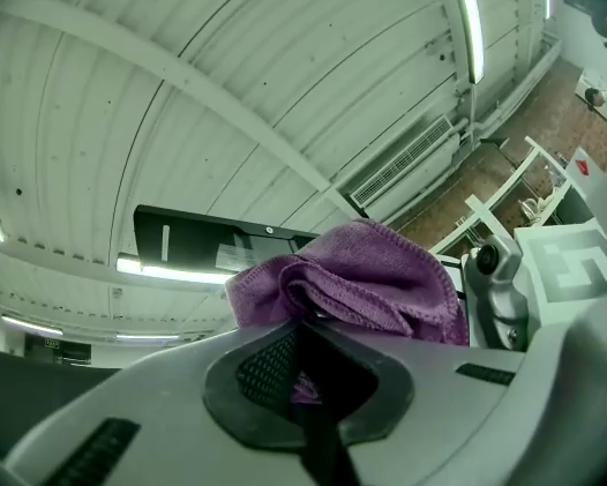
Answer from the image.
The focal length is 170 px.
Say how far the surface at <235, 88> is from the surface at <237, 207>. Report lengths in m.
0.94
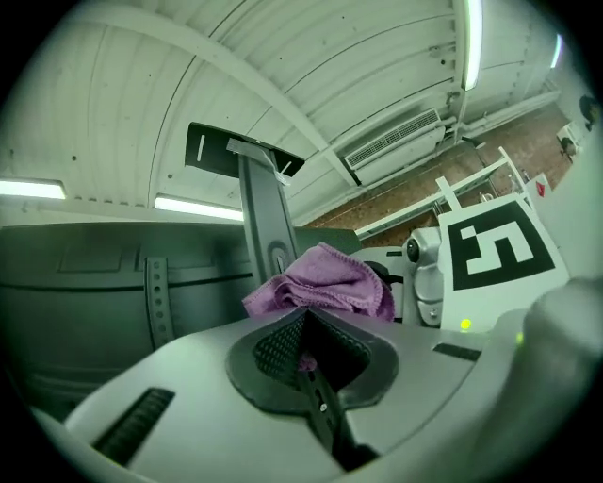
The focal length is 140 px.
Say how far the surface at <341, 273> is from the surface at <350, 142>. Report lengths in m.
1.96
